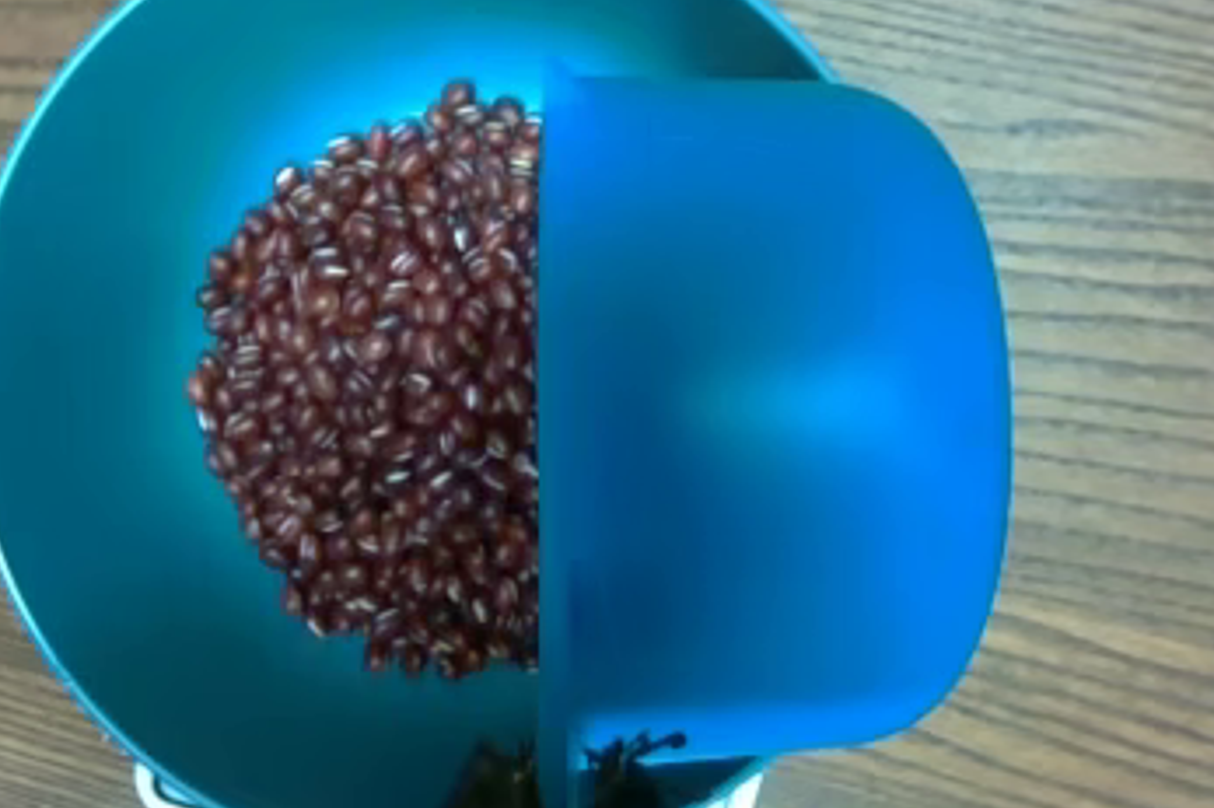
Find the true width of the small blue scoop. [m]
The small blue scoop: about 0.041 metres.
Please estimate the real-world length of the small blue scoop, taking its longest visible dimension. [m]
That's around 0.062 metres.
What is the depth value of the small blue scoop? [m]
Depth: 0.095 metres.
